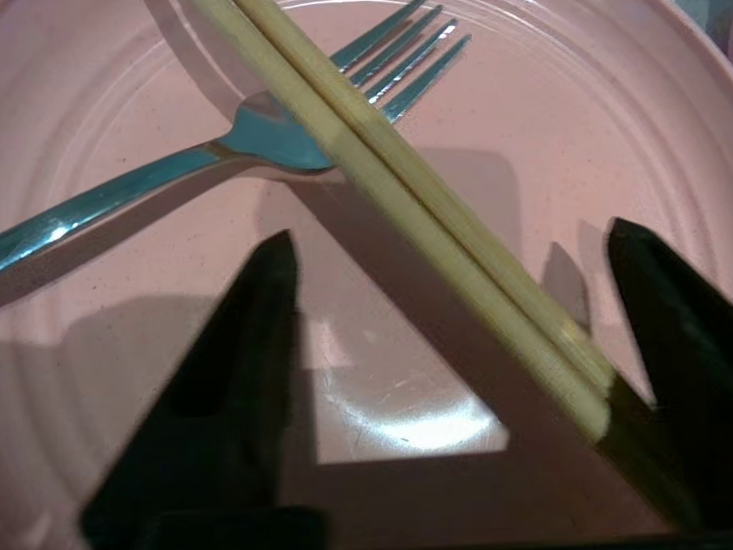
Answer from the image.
distance the pink plate at x=630, y=143 and point x=25, y=204
Answer in millimetres.
Answer: 177 mm
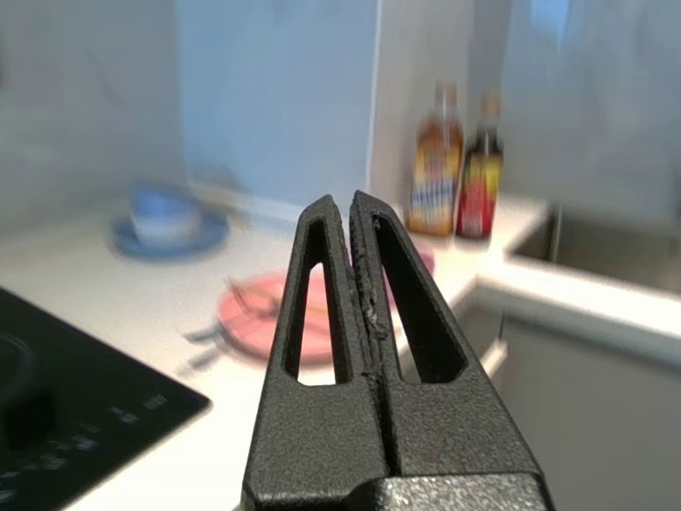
distance the pink plate at x=247, y=326 and point x=75, y=401
Answer in millimetres.
Answer: 208 mm
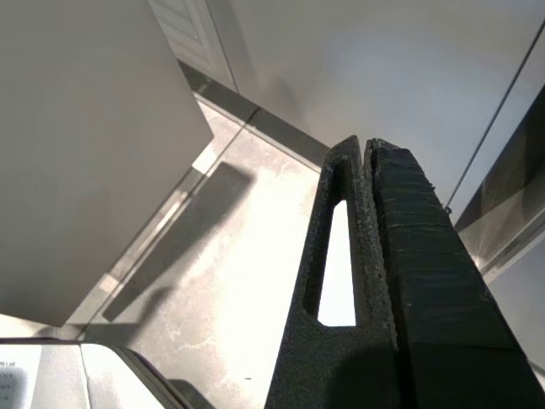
distance point x=151, y=379 and point x=446, y=129
Answer in millimetres.
Answer: 349 mm
